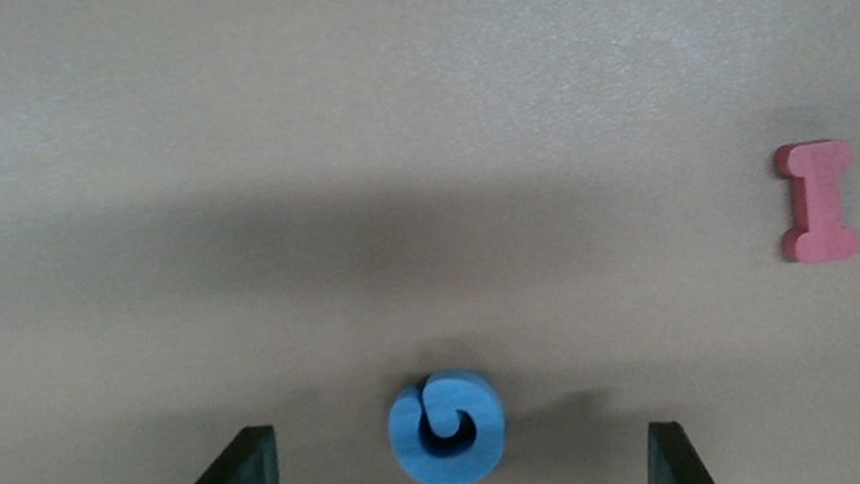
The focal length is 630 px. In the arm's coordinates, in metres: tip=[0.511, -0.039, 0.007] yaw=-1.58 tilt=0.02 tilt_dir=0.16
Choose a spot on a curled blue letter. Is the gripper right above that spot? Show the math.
Curled blue letter: at (445, 431)
Going straight down, the gripper lands at: (464, 425)
Offset right in the image ≈ -0.005 m
Offset up in the image ≈ -0.002 m
Image right, in the arm's axes = (cos(yaw), sin(yaw)) = (cos(-1.58), sin(-1.58)) = (-0.009, -1.000)
Image up, in the arm's axes = (-sin(yaw), cos(yaw)) = (1.000, -0.009)
Move = offset right × image right + offset up × image up = -0.005 × (-0.009, -1.000) + (-0.002) × (1.000, -0.009) = (-0.002, 0.005) m
Target = tip + move = (0.511, -0.039) + (-0.002, 0.005) = (0.509, -0.034) m
Distance to move = √((-0.002)² + 0.005²) = 0.005 m
Lined up (within 0.02 m)? 0.005 < 0.02, so yes
